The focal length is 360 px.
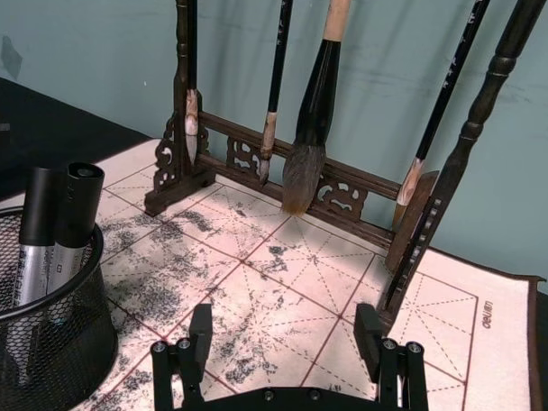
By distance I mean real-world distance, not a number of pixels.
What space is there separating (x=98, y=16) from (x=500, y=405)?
0.596 metres

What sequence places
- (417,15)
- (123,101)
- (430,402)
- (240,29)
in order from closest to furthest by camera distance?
(430,402), (417,15), (240,29), (123,101)

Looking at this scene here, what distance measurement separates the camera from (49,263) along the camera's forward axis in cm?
19.4

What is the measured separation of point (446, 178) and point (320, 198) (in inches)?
4.11

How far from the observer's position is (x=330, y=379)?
24.3cm

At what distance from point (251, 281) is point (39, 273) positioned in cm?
16.1

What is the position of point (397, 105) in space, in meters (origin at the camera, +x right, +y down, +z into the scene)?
(0.120, -0.097, 0.343)

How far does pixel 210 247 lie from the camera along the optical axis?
0.336 metres

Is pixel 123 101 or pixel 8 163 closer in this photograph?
pixel 8 163

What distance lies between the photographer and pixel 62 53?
1.756 feet

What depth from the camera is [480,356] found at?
0.889 ft

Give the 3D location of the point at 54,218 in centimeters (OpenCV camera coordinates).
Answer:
(-11.8, 0.7, 18.8)

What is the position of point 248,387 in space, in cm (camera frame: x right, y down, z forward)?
(-1.7, 11.9, 23.2)

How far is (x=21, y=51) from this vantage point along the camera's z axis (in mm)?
582

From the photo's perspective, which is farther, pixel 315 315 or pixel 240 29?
pixel 240 29

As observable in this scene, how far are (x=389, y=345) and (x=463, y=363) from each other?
0.563ft

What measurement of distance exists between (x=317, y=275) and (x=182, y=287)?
0.119 meters

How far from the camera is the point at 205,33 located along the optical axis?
405 mm

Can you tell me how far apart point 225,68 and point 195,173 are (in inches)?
5.17

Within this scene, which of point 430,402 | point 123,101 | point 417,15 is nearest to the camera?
point 430,402

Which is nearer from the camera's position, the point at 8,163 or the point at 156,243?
the point at 156,243

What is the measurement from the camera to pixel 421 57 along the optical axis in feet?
1.036

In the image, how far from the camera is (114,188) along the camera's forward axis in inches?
15.53
